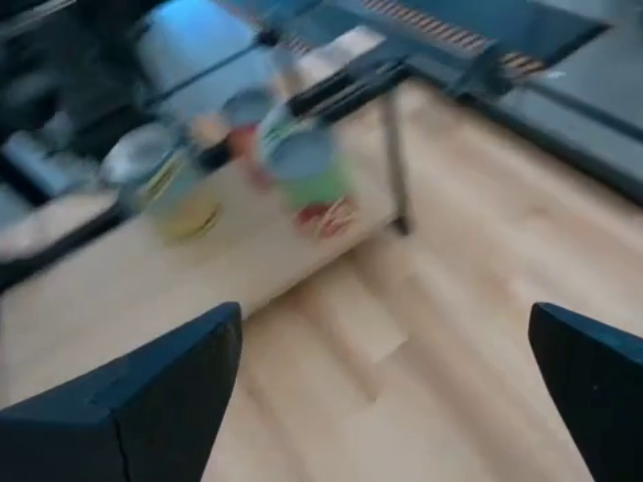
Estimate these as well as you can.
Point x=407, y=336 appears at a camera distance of 38 centimetres.
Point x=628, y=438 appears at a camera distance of 7 centimetres.
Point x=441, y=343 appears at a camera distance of 37 centimetres.
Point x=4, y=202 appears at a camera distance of 221 centimetres.
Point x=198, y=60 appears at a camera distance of 261 centimetres.
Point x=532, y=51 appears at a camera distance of 189 centimetres.
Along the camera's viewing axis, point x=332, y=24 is 249 centimetres out.
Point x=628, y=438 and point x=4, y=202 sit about 267 centimetres from each other.
